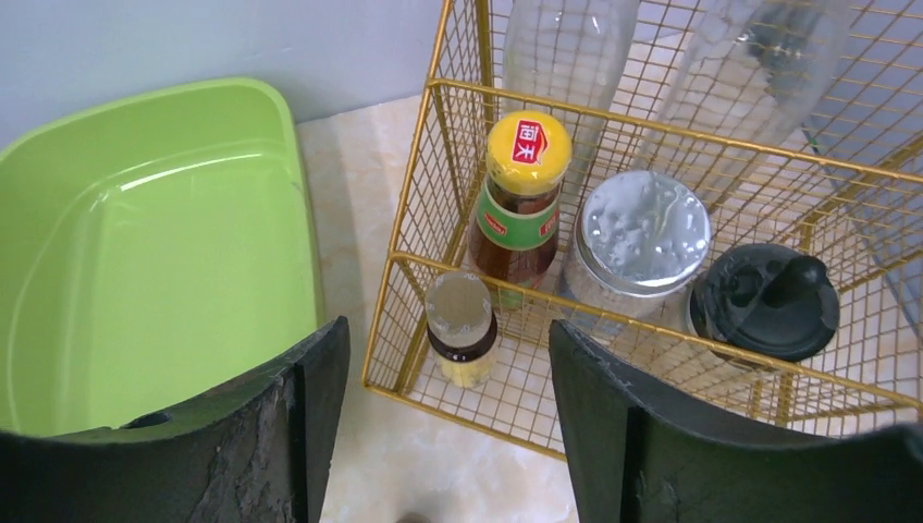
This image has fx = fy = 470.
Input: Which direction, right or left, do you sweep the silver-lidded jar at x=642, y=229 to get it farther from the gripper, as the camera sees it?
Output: right
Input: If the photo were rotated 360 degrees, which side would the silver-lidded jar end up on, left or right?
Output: right
